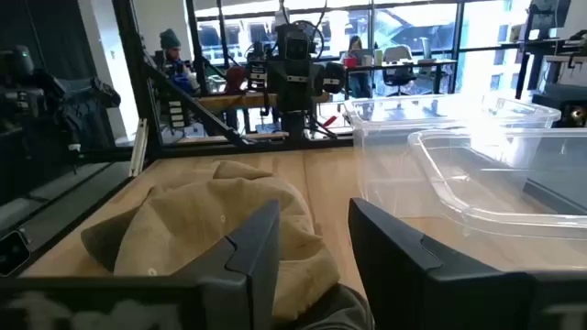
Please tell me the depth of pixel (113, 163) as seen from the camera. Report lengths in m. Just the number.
0.765

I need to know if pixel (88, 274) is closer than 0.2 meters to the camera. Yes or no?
No

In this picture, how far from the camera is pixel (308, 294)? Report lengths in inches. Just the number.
9.2

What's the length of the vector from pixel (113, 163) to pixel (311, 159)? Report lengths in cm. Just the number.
51.2

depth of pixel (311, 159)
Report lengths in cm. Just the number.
68.2

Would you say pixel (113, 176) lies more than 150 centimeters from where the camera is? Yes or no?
No

